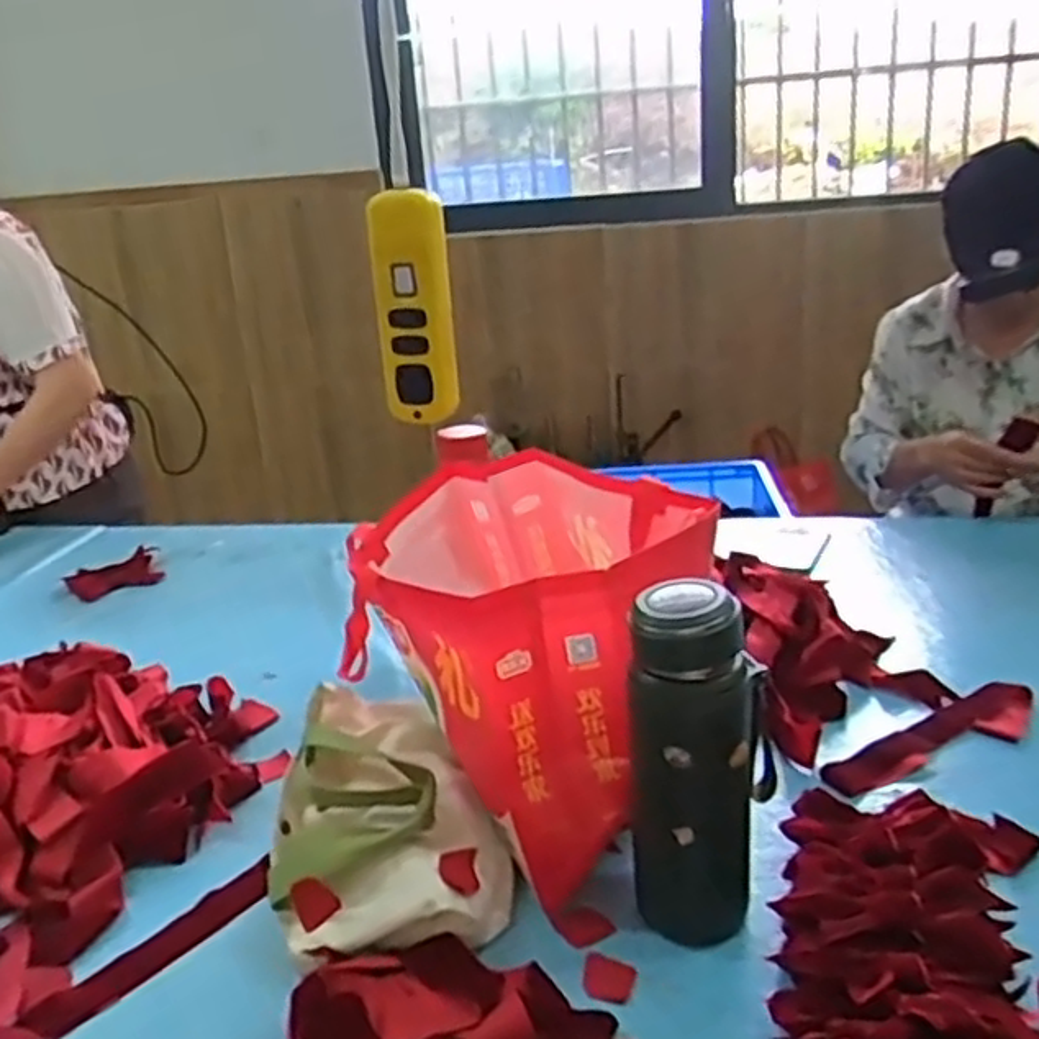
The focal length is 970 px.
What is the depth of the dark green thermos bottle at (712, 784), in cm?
66.2
